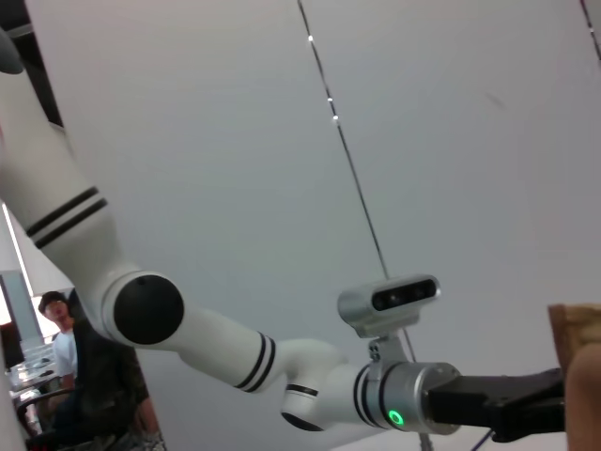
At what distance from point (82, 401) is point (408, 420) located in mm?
3649

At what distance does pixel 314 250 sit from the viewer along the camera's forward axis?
84.0cm

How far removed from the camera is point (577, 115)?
82.9 centimetres

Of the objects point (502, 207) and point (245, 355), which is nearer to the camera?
point (245, 355)

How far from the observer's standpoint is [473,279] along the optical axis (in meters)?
0.84

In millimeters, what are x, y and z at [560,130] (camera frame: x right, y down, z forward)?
(366, -140, 830)

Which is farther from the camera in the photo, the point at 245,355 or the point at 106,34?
the point at 106,34

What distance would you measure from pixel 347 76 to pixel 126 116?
329 mm

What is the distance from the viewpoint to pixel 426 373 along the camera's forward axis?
0.46 m

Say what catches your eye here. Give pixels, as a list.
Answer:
- person (61,324)
- bag (575,343)

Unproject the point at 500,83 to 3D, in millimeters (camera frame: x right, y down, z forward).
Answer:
(280, -208, 830)

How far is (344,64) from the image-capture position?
0.83m

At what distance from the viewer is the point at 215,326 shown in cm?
54.2

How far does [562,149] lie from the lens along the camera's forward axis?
0.83m

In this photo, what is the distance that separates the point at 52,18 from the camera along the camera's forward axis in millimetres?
834

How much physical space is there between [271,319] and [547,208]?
0.43 metres

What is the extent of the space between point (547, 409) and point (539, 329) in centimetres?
49.5

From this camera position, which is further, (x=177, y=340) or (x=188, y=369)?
(x=188, y=369)
